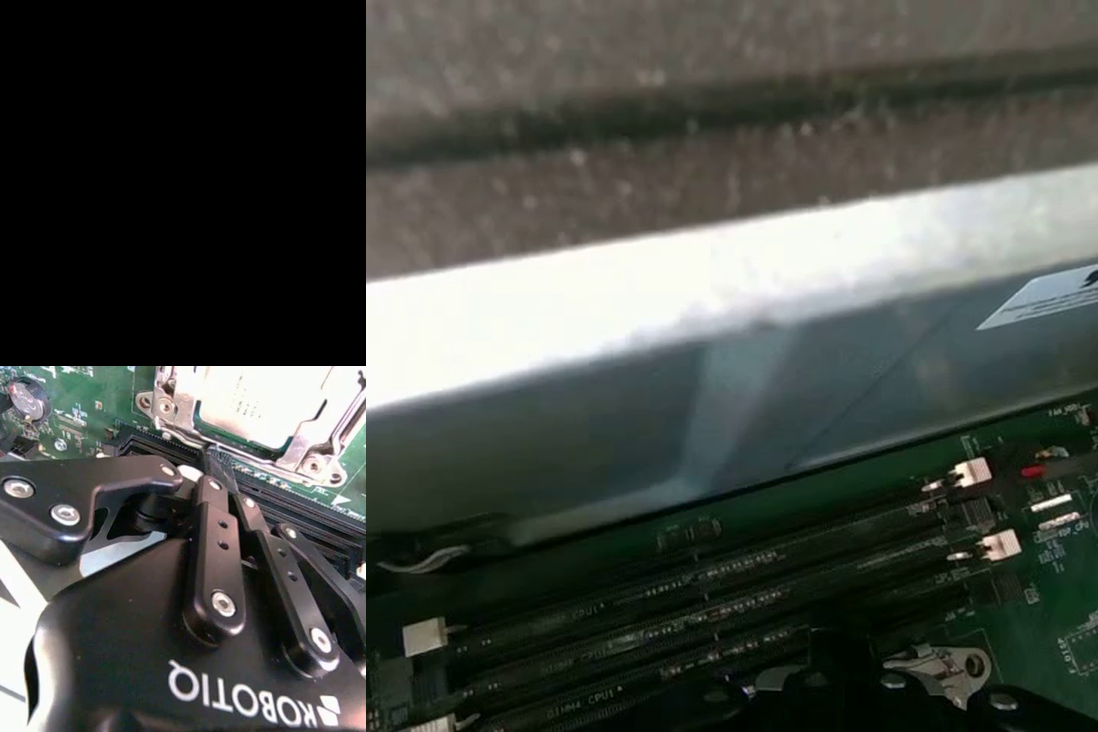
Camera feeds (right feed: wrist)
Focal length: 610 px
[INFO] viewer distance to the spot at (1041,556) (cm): 17.7
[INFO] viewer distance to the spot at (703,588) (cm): 16.1
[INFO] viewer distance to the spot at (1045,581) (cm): 17.5
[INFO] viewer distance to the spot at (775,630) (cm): 15.9
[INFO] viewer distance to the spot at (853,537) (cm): 17.0
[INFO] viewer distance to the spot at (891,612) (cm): 16.4
